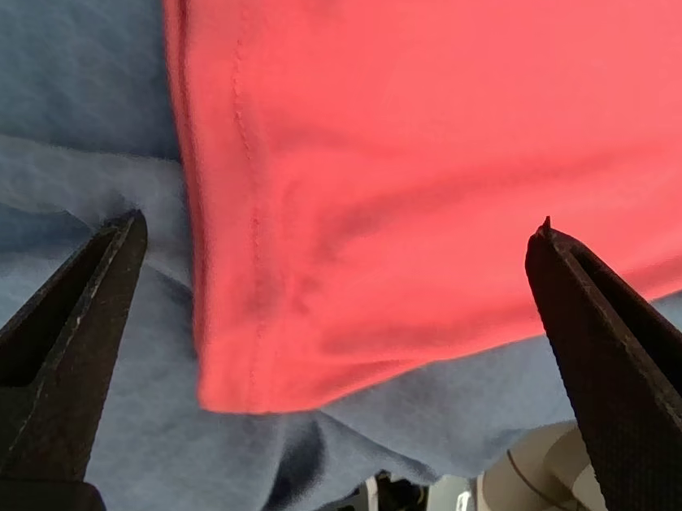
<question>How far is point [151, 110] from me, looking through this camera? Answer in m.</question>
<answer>0.127</answer>
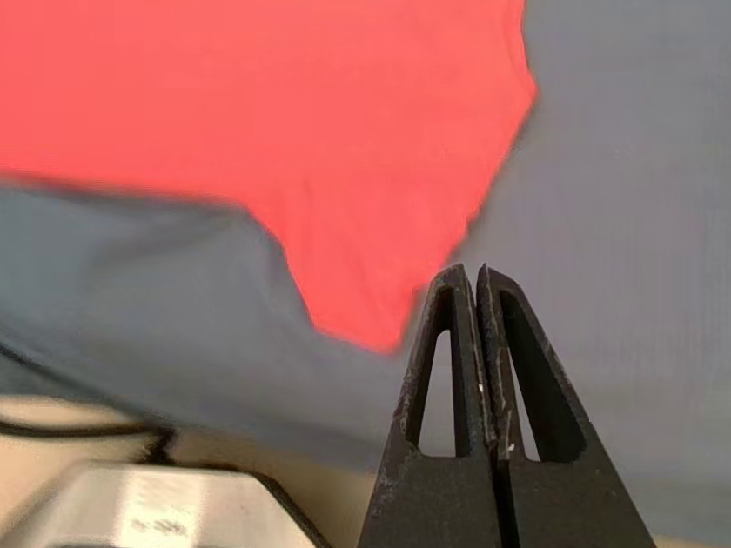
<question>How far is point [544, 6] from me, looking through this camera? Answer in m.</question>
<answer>0.533</answer>
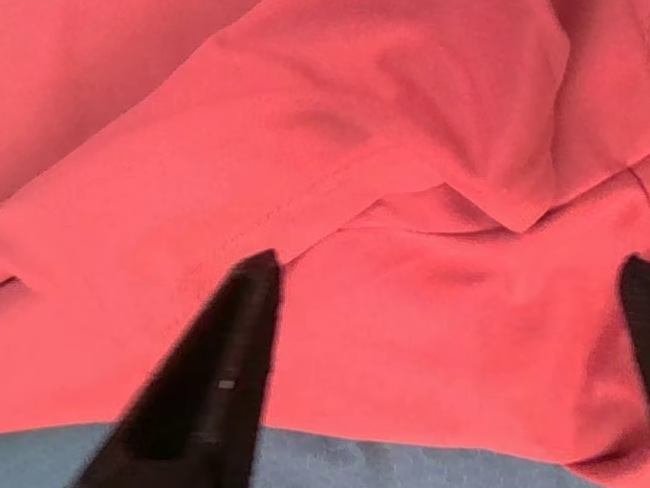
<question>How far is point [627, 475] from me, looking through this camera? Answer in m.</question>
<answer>0.163</answer>
